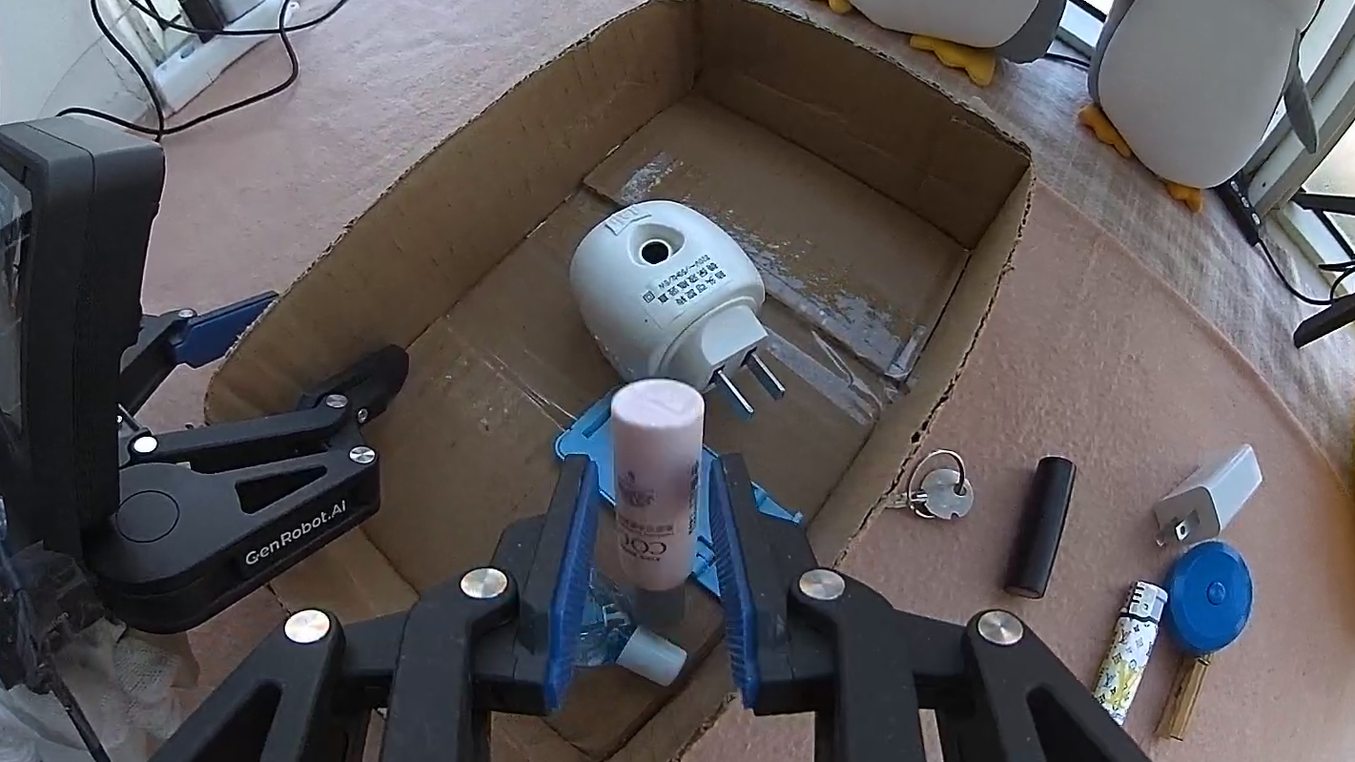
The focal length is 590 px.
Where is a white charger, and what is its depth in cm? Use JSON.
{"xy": [667, 292], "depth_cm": 16.3}
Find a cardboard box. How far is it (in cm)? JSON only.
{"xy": [874, 202], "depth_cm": 24.0}
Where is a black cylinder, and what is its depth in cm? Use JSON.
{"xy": [1049, 494], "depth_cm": 17.1}
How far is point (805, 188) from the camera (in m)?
0.244
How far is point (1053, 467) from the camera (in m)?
0.176
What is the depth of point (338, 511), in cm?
13.1
